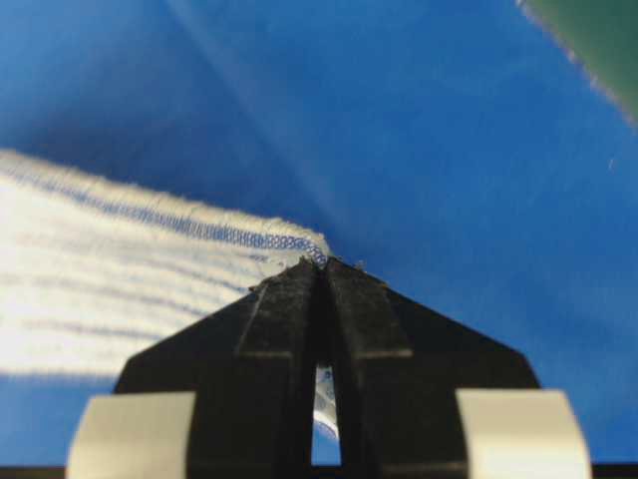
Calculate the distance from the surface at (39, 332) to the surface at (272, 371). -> The estimated distance from the surface at (272, 371) to the surface at (39, 332) is 11.1 inches.
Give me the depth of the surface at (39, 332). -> In this image, the depth of the surface at (39, 332) is roughly 13.0 inches.
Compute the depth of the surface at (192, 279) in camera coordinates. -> The surface at (192, 279) is at a depth of 13.3 inches.
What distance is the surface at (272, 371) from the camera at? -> As far as I can tell, the surface at (272, 371) is 3.3 inches from the camera.
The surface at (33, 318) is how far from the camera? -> The image puts the surface at (33, 318) at a depth of 13.1 inches.
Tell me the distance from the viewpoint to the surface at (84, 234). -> The distance from the camera to the surface at (84, 234) is 13.6 inches.
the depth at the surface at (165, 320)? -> From the lens, the surface at (165, 320) is about 13.0 inches away.
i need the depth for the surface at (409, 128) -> The image puts the surface at (409, 128) at a depth of 14.3 inches.
